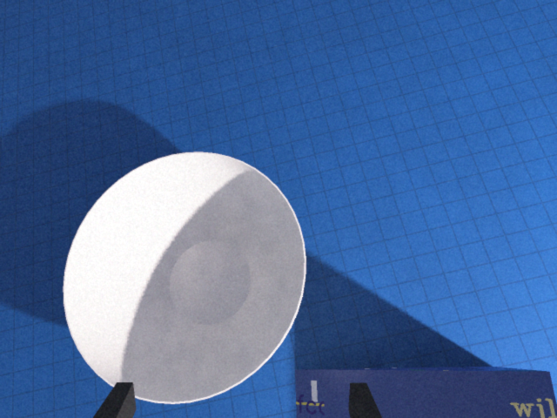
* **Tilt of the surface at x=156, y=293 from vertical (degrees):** 54
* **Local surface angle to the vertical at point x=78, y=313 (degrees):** 15
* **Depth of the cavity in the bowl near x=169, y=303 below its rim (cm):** 6.7
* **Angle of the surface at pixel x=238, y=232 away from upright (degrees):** 53
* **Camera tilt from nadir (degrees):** 21
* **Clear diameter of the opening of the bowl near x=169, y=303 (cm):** 17.3
